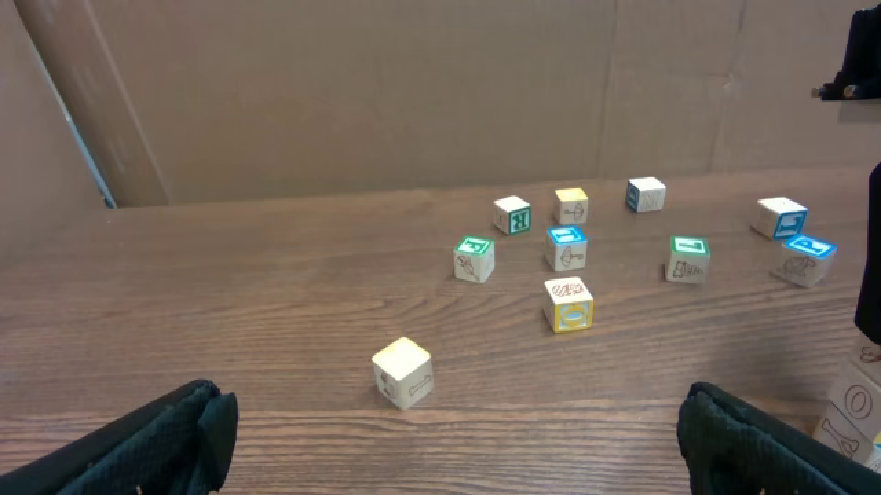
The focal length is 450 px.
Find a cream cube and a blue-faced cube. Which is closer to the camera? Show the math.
Cream cube: at (402, 362), depth ~ 29.6 cm
Blue-faced cube: at (567, 239), depth ~ 41.6 cm
Depths: 29.6 < 41.6
Closer to the camera: cream cube
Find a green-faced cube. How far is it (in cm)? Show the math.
Pixel: (690, 248)
Opposite edges: (686, 282), (690, 239)
Apparent span = sqrt((690 - 686)**2 + (282 - 239)**2) = 43 px
Physical span ~ 3.9 cm
Depth = focal length * physical span / apparent span = 450 * 3.9 / 43 = 40.8 cm
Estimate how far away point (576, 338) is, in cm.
34.6
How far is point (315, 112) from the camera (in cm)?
60.4
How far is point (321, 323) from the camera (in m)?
0.387
